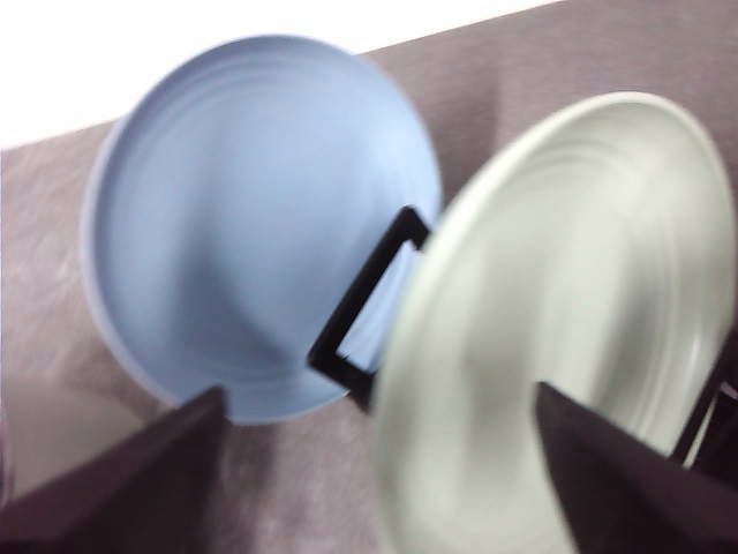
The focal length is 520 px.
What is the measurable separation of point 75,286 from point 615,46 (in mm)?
515

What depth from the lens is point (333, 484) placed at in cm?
31.9

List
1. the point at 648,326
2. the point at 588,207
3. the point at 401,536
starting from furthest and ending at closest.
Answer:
the point at 648,326 > the point at 588,207 > the point at 401,536

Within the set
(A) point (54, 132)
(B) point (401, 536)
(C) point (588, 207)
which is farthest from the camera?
(A) point (54, 132)

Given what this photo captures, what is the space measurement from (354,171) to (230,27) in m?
0.281

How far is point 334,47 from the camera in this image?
263 millimetres

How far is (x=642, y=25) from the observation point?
378 mm

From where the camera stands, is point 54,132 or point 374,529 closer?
point 374,529

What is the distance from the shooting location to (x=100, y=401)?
1.161 feet

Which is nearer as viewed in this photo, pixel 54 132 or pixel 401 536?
pixel 401 536

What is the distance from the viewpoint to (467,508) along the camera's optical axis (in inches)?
7.01

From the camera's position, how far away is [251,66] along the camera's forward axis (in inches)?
10.02

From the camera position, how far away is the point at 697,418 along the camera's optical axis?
0.197 meters

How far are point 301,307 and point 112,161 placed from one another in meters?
0.128

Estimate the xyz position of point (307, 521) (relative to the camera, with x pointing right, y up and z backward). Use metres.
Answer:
(-0.043, -0.148, -0.315)

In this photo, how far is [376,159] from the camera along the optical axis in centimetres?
31.1

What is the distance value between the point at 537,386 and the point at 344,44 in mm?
446

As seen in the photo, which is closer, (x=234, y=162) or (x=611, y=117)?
(x=611, y=117)

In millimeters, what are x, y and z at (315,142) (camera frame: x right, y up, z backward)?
(-36, 75, -293)

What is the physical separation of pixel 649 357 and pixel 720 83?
8.53 inches

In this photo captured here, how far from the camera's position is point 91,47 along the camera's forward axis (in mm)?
536

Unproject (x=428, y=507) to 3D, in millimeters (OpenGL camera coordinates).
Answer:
(15, -72, -163)

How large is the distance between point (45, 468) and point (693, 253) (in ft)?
1.032
